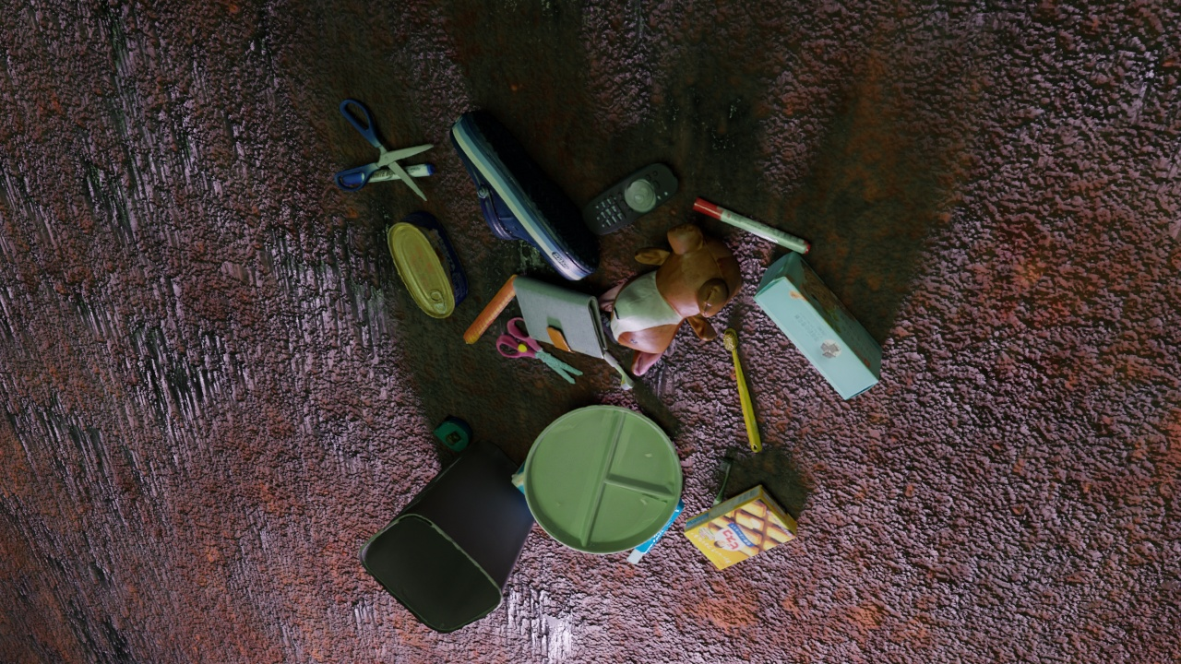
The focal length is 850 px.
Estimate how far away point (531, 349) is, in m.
1.204
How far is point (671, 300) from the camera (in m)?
0.975
